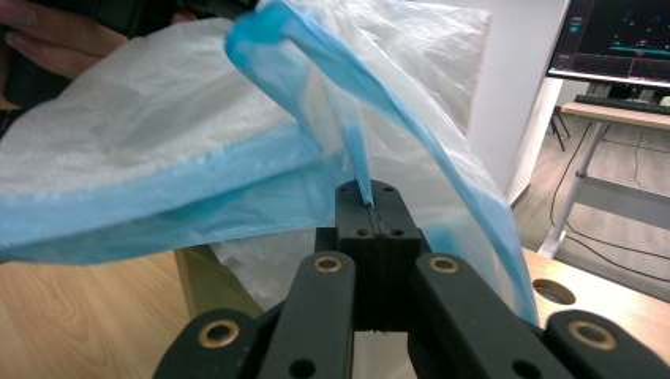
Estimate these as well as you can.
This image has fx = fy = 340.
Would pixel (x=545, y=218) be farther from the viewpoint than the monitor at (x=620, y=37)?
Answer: yes
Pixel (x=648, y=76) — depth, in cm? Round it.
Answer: about 140 cm
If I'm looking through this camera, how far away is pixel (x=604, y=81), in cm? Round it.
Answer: about 148 cm
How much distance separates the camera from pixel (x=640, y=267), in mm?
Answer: about 1645 mm
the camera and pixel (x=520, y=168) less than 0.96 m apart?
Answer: no
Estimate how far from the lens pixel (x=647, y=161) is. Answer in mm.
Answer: about 3304 mm
